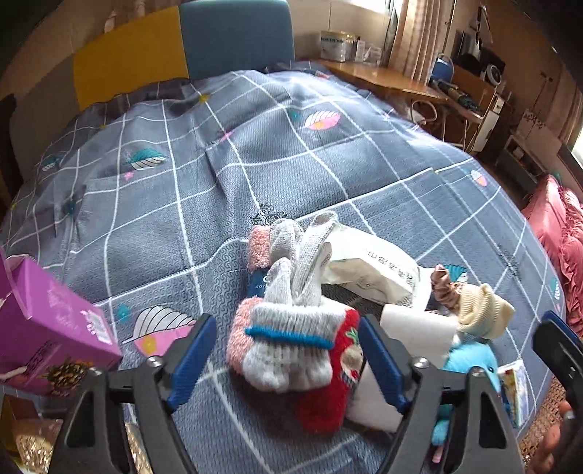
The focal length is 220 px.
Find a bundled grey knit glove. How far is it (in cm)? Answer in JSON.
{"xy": [294, 325], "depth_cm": 10.7}
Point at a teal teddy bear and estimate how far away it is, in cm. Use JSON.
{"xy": [466, 356], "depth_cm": 12.3}
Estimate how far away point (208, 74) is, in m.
0.50
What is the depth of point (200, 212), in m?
0.25
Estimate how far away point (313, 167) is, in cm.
28.3
